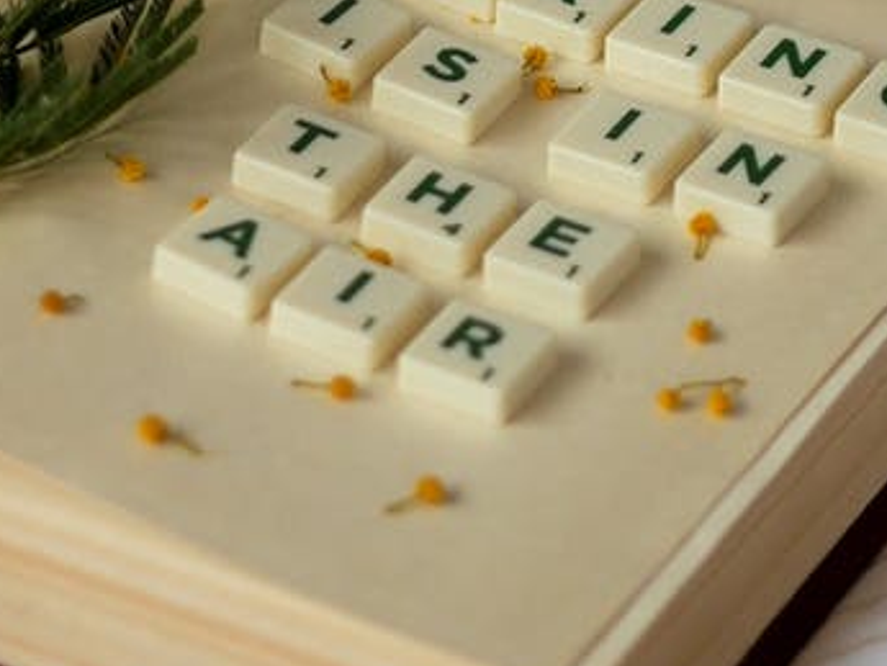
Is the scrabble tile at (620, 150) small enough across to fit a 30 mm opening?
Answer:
yes
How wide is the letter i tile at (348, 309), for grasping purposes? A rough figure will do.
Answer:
approx. 19 mm
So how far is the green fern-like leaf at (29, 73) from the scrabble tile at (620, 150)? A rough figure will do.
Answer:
approx. 97 mm
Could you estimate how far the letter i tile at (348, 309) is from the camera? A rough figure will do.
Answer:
approx. 782 mm
